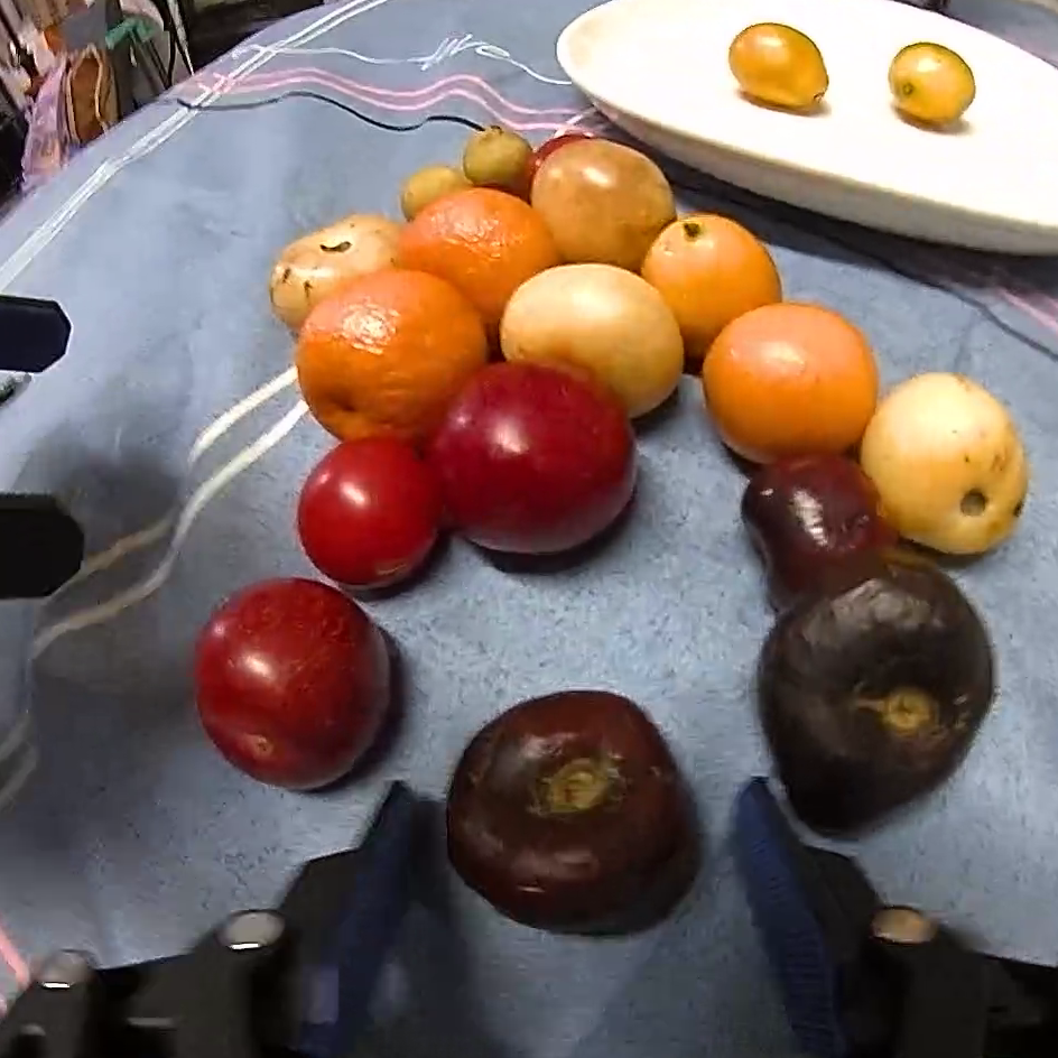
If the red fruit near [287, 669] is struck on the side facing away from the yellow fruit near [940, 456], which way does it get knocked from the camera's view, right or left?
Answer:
right
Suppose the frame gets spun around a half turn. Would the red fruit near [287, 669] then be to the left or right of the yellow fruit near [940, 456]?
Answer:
right
